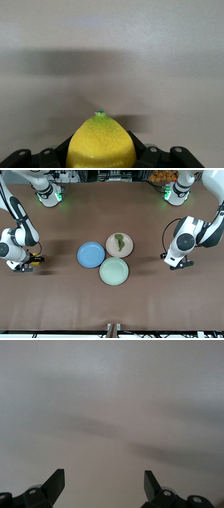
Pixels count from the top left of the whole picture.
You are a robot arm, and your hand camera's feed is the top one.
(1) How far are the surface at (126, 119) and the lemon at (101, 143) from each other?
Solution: Approximately 88 mm.
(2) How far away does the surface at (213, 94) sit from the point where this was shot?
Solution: Approximately 172 mm.
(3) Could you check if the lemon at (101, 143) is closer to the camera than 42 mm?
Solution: No.
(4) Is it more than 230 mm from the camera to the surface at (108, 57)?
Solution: No.
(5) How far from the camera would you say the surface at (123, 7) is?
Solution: Approximately 146 mm.
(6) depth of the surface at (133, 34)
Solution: Approximately 153 mm.
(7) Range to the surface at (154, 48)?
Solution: Approximately 158 mm.
